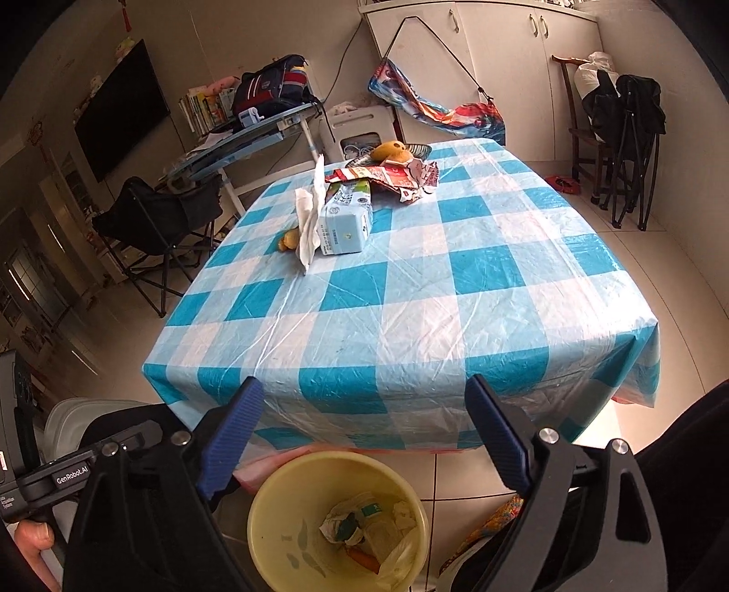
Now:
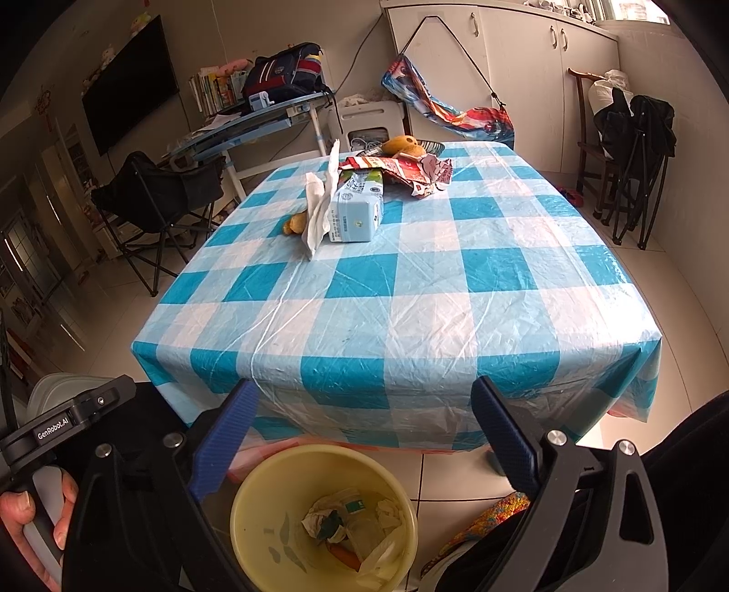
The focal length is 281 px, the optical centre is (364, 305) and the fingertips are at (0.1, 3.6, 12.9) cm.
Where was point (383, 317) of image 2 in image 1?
[374, 325]
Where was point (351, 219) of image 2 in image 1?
[340, 232]
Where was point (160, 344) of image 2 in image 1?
[169, 365]
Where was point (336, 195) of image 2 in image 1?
[324, 210]
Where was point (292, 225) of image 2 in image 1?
[286, 241]
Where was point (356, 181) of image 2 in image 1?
[344, 193]
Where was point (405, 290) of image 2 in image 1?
[395, 298]
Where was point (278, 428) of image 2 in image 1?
[288, 438]
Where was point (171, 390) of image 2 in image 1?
[183, 408]
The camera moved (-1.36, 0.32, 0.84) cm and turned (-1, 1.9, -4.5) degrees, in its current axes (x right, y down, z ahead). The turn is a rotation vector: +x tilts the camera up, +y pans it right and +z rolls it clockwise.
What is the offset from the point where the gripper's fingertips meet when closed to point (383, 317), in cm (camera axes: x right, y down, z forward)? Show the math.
Match in image 1: (374, 325)
Lens distortion: small
Without the rotation = (374, 325) rotated by (1, -1.9, 4.5) degrees = (363, 320)
Shift in x = 363 - 383 = -20 px
Pixels from centre = 363 - 364 = -1 px
Depth = (focal length * move right - pixels from centre * move ahead) / shift = (281 * (-1.36) - (-1) * 0.84) / (-20) = (-382.16 - (-0.84)) / (-20) = -381.32 / (-20) = 19.1 cm
Right of the camera = (x - centre x) * depth / focal length = (383 - 364) * 19.1 / 281 = 1.3 cm
Down from the camera = (y - centre y) * depth / focal length = (317 - 305) * 19.1 / 281 = 0.8 cm
Offset = (right, down, depth) - fingertips = (1.3, 0.8, 19.1) - (0.1, 3.6, 12.9) = (1.2, -2.8, 6.2) cm
Between the fingers? no
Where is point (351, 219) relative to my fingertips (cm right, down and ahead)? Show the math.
Match in image 1: (340, 232)
Lens distortion: too large to triangulate
Depth ~ 25.1 cm
Right of the camera ~ -1.2 cm
Down from the camera ~ -8.0 cm
Offset = (right, down, depth) - fingertips = (-1.2, -8.0, 25.1) - (0.1, 3.6, 12.9) = (-1.3, -11.6, 12.2) cm
Between the fingers? no
